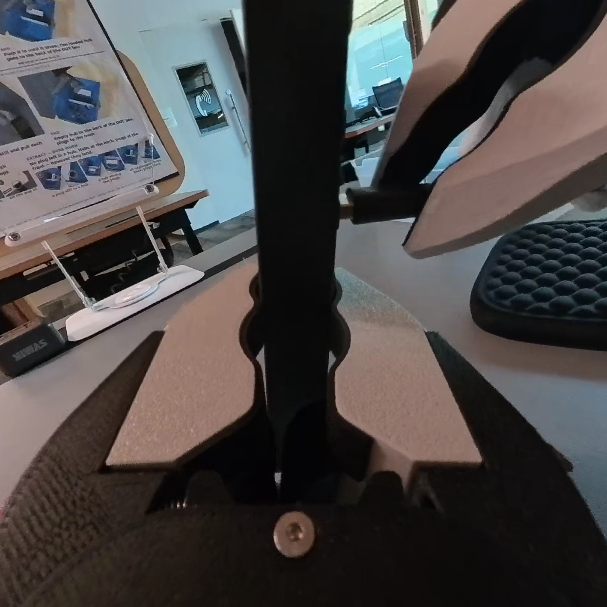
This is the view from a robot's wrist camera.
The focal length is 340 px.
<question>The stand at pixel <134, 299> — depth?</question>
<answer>It's 0.572 m away.</answer>
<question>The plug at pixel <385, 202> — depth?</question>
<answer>It's 0.095 m away.</answer>
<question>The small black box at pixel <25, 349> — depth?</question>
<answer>It's 0.454 m away.</answer>
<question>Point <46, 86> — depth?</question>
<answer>It's 0.480 m away.</answer>
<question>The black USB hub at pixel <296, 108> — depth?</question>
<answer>It's 0.075 m away.</answer>
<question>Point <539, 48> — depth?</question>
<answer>It's 0.095 m away.</answer>
